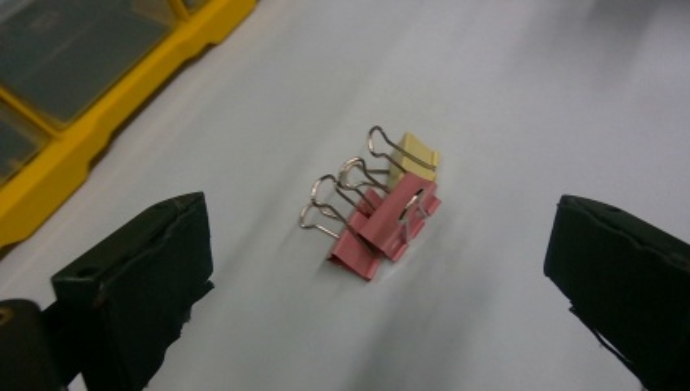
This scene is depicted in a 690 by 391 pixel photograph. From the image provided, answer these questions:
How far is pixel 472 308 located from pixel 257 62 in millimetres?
227

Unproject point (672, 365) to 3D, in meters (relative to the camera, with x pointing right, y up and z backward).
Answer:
(0.059, -0.030, -0.063)

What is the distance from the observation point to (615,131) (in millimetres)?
223

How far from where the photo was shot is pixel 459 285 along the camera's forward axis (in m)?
0.186

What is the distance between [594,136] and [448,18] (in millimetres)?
141

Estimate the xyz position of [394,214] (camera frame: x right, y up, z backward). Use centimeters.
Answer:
(2.5, -0.9, -17.8)

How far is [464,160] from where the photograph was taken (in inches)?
8.67

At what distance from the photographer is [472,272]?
0.189 metres

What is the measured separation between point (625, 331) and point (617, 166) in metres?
0.182

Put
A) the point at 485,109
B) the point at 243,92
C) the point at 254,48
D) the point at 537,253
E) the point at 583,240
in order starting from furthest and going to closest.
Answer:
the point at 254,48 → the point at 243,92 → the point at 485,109 → the point at 537,253 → the point at 583,240

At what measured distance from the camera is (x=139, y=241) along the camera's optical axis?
66 mm

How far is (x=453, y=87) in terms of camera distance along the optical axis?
0.248 metres

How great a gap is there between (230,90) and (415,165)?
0.494 feet

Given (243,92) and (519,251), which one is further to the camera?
(243,92)

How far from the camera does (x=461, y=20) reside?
279 millimetres

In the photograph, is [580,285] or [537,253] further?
[537,253]

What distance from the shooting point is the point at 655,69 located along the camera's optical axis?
0.244 metres
